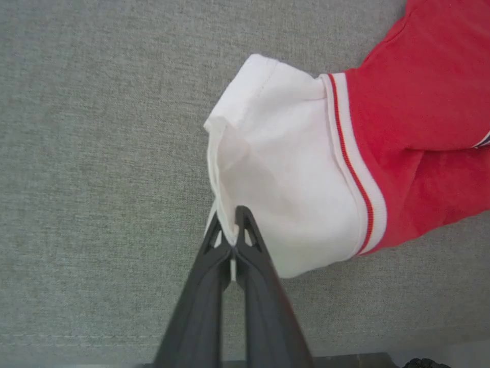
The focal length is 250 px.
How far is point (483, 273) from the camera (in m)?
0.179
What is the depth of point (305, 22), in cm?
17.1
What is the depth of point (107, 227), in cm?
13.0
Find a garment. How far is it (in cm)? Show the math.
Location: (365, 154)
Opposite edges: (370, 52), (418, 235)
Size in the image = √((418 − 370)² + (235 − 52)²) = 189 px
True size ≈ 12.6 cm
Depth = focal length × true size ÷ size in the image = 250 × 12.6 ÷ 189 = 16.7 cm
